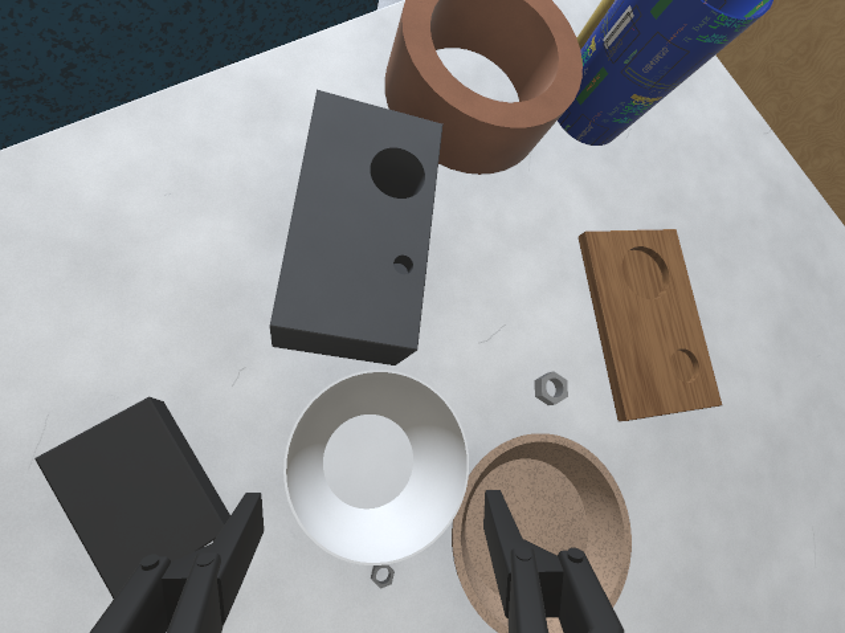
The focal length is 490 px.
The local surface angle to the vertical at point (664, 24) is 2°.
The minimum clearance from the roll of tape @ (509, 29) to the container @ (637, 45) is 0.3in.
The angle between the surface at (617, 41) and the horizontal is 88°.
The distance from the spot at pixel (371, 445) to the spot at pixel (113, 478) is 4.3in.
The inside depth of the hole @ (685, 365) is 0.2in.
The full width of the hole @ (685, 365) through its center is 0.8in.
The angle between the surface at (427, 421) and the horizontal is 57°.
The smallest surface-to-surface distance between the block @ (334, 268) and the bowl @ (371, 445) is 0.3in.
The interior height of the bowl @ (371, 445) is 1.2in.
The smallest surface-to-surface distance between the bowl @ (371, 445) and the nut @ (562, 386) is 2.5in.
